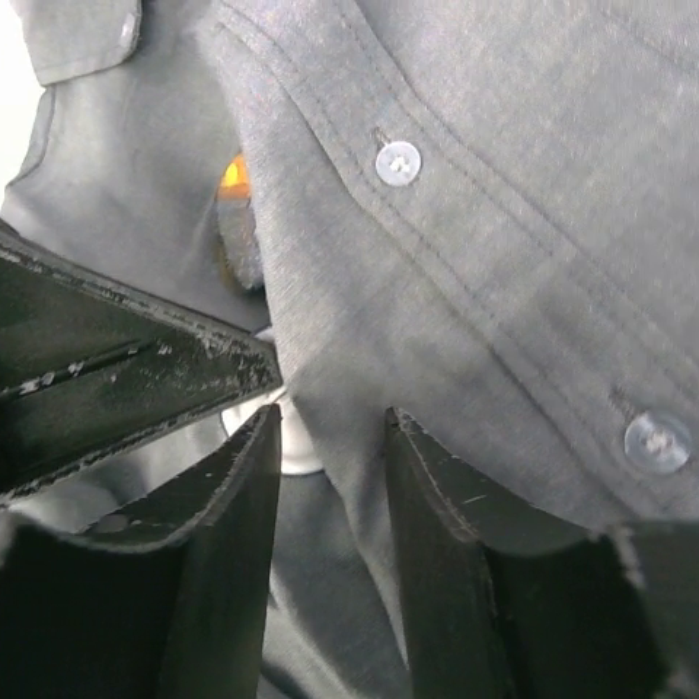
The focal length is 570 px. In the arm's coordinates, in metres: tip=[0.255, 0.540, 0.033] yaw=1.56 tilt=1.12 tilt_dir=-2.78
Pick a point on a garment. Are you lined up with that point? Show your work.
Garment: pixel (345, 364)
Going straight down, the gripper lands at: (332, 417)
Offset right in the picture ≈ 0.004 m
Offset up in the picture ≈ 0.014 m
Picture right, in the arm's axes = (cos(yaw), sin(yaw)) = (cos(1.56), sin(1.56)) = (0.011, 1.000)
Picture up, in the arm's axes = (-sin(yaw), cos(yaw)) = (-1.000, 0.011)
Move = offset right × picture right + offset up × picture up = 0.004 × (0.011, 1.000) + 0.014 × (-1.000, 0.011) = (-0.014, 0.004) m
New position = tip + move = (0.255, 0.540) + (-0.014, 0.004) = (0.241, 0.544) m
Length of the move = √((-0.014)² + 0.004²) = 0.015 m
Lined up (within 0.02 m)? 0.015 < 0.02, so yes
